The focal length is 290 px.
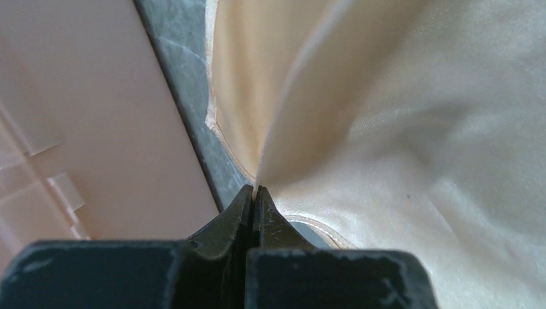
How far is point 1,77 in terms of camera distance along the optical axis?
0.14m

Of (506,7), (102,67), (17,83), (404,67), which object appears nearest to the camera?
(506,7)

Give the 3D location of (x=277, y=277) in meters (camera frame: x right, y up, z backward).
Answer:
(0.000, -0.014, -0.032)

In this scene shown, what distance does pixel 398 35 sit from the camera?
0.379 feet

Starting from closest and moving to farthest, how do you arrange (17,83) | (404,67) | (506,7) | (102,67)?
(506,7) < (404,67) < (17,83) < (102,67)

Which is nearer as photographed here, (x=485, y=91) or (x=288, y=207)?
(x=485, y=91)

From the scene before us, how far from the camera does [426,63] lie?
11.5cm

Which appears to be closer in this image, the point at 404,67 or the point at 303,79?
the point at 404,67

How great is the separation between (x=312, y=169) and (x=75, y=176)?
0.14 meters

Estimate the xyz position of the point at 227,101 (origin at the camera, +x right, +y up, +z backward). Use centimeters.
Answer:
(-2.9, 3.4, -18.5)

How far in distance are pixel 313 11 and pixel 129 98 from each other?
13.6 centimetres

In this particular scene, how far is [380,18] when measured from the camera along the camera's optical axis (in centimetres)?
11.5

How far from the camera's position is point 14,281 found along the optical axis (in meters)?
0.03

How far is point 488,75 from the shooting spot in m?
0.10

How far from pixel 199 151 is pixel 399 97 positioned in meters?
0.17

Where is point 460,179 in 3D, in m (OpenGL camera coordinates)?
(0.083, -0.011, -0.128)

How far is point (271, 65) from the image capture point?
158 mm

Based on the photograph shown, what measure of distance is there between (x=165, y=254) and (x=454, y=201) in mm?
141

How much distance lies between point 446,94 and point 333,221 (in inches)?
3.83

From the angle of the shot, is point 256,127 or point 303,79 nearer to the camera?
point 303,79

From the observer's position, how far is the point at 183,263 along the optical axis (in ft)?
0.11

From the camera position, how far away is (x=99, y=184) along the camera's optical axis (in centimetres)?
17.1

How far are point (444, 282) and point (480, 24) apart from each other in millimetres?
127
